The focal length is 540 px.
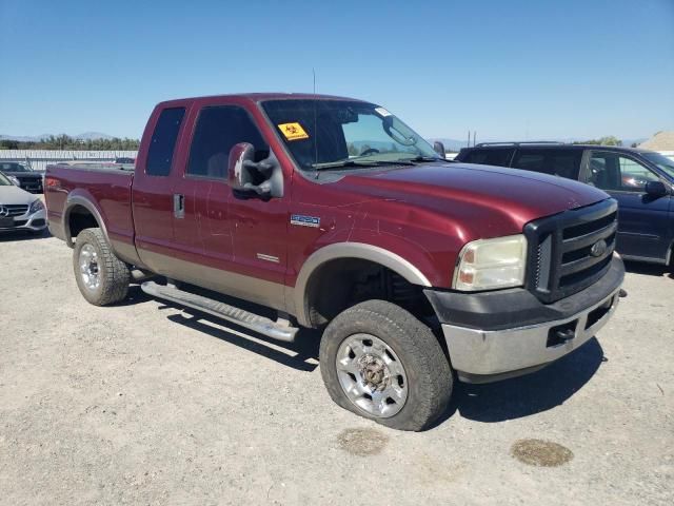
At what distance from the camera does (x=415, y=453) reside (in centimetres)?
304

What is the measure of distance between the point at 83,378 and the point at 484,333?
305 centimetres

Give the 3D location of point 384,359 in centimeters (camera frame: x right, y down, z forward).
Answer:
(29, 64, 322)

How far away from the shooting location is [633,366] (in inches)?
163

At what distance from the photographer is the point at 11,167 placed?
20.2 metres

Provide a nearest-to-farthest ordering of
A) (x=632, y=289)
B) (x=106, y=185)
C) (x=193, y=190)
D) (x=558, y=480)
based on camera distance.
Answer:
(x=558, y=480)
(x=193, y=190)
(x=106, y=185)
(x=632, y=289)

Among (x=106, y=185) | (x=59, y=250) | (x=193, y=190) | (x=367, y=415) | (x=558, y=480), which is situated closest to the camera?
(x=558, y=480)

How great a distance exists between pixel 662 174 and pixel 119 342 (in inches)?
266

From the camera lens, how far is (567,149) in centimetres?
752

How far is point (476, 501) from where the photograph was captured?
2.63m

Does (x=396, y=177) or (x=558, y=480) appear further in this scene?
(x=396, y=177)

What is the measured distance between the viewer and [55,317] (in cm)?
549

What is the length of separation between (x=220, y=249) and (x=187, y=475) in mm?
1756

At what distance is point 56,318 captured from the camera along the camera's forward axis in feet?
17.9

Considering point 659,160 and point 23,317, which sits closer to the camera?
point 23,317

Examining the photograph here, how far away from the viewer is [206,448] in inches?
123

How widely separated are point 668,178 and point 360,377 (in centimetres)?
565

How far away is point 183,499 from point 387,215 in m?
1.83

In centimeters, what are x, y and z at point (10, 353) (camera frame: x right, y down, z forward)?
(-279, 86, 457)

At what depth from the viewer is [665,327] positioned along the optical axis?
16.4 ft

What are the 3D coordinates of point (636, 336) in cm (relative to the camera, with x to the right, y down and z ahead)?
(267, 75, 477)

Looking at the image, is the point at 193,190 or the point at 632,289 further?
the point at 632,289

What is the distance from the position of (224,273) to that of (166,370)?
0.90m
